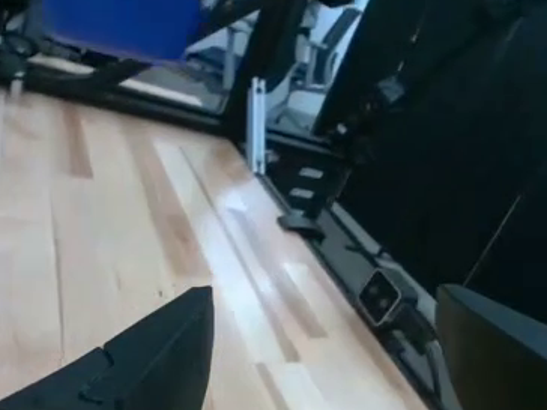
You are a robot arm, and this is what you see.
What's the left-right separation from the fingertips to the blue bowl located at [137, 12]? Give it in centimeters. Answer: Left: 10.9 cm.
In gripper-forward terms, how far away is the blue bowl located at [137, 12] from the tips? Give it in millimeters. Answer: 252 mm.
